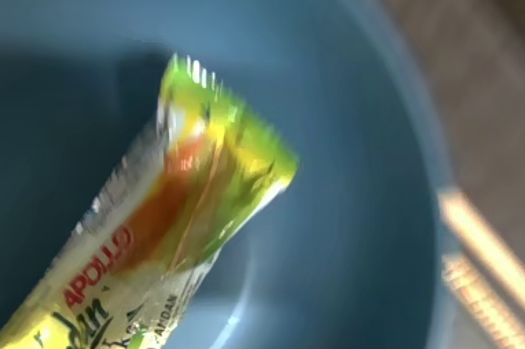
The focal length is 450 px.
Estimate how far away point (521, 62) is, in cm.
16.5
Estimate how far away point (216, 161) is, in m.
0.132
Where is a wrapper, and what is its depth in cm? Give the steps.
Location: (205, 166)
Edge pixels: (67, 240), (180, 316)
Span in the image = √((180 - 67)² + (316 - 240)²) = 136 px
Actual span ≈ 4.2 cm
Distance = focal length × actual span / span in the image = 450 × 4.2 / 136 = 13.9 cm
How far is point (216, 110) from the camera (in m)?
0.132
